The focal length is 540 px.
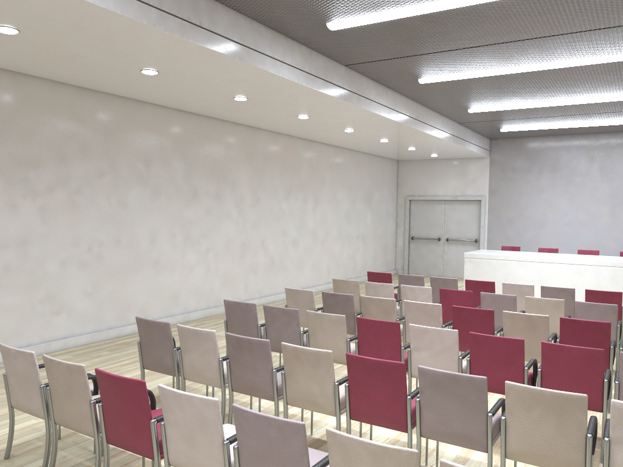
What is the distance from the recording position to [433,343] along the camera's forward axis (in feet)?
15.6

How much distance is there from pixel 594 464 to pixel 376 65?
18.6 feet

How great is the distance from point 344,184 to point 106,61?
839cm

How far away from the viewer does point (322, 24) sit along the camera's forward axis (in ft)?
19.9

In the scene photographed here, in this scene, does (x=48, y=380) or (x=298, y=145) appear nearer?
(x=48, y=380)

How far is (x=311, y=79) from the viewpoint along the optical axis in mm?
7050

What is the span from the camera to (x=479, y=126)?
12894 mm

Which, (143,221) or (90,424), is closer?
(90,424)

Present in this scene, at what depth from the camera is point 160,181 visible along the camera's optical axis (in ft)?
28.0

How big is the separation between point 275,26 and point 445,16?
6.20 ft

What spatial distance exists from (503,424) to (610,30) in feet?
16.3

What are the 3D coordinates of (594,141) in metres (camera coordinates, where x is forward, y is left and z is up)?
(13.78, -7.22, 2.37)

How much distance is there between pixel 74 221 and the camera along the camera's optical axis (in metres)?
7.27

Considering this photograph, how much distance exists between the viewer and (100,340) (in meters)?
7.61

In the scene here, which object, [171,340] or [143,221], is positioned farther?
[143,221]

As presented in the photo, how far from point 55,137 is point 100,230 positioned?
1400 millimetres

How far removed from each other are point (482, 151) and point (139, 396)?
13044 millimetres

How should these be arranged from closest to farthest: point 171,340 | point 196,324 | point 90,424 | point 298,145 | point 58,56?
point 90,424
point 171,340
point 58,56
point 196,324
point 298,145

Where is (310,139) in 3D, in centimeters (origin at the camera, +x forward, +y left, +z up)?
(1209, 2, 212)

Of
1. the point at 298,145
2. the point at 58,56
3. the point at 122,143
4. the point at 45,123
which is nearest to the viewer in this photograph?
the point at 58,56

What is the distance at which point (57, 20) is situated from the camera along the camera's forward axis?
4682 millimetres

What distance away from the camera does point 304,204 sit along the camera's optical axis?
12.2 metres

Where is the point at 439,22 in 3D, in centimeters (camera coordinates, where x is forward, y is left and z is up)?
(597, -142, 234)
